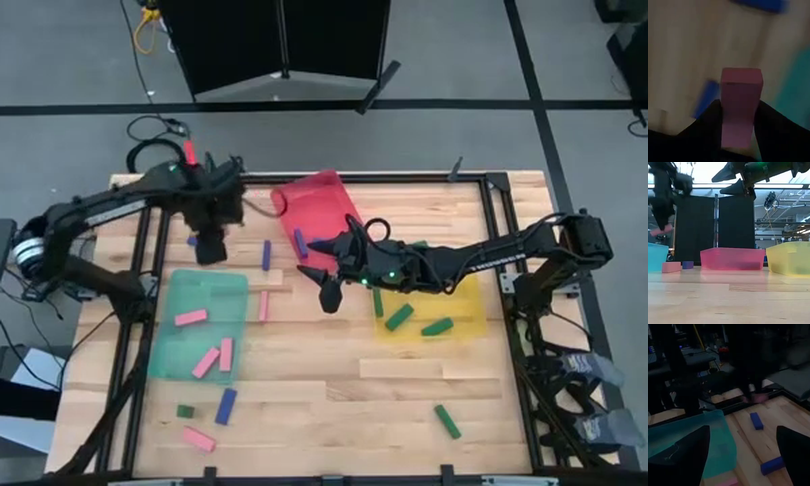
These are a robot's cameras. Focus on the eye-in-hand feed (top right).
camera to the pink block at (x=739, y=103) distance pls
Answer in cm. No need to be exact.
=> It's roughly 9 cm from the lens.
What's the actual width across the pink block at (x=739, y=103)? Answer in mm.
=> Approximately 21 mm.
